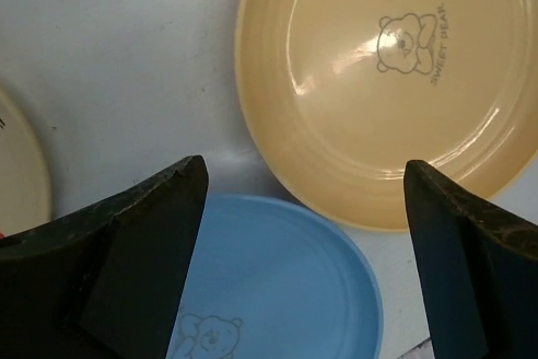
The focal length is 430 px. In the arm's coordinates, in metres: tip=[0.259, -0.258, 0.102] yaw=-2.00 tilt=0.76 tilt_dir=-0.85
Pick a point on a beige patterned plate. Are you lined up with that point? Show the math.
Beige patterned plate: pixel (14, 203)
Spot straight below the gripper: (264, 132)
Gap right in the image ≈ -0.111 m
Gap up in the image ≈ -0.028 m
Image right, in the arm's axes = (cos(yaw), sin(yaw)) = (cos(-2.00), sin(-2.00)) = (-0.416, -0.909)
Image up, in the arm's axes = (-sin(yaw), cos(yaw)) = (0.909, -0.416)
Move = gap right × image right + gap up × image up = -0.111 × (-0.416, -0.909) + (-0.028) × (0.909, -0.416) = (0.021, 0.113) m
New position = tip + move = (0.259, -0.258) + (0.021, 0.113) = (0.280, -0.145) m
Length of the move = √(0.021² + 0.113²) = 0.115 m
Lined up (within 0.02 m)? 0.115 ≥ 0.02, so no
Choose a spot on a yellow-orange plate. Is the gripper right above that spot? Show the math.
Yellow-orange plate: pixel (410, 22)
Spot straight below the gripper: (264, 132)
Gap right in the image ≈ 0.085 m
Gap up in the image ≈ 0.051 m
Image right, in the arm's axes = (cos(yaw), sin(yaw)) = (cos(-2.00), sin(-2.00)) = (-0.416, -0.909)
Image up, in the arm's axes = (-sin(yaw), cos(yaw)) = (0.909, -0.416)
Move = gap right × image right + gap up × image up = 0.085 × (-0.416, -0.909) + 0.051 × (0.909, -0.416) = (0.011, -0.098) m
New position = tip + move = (0.259, -0.258) + (0.011, -0.098) = (0.270, -0.356) m
Length of the move = √(0.011² + (-0.098)²) = 0.099 m
Lined up (within 0.02 m)? 0.099 ≥ 0.02, so no
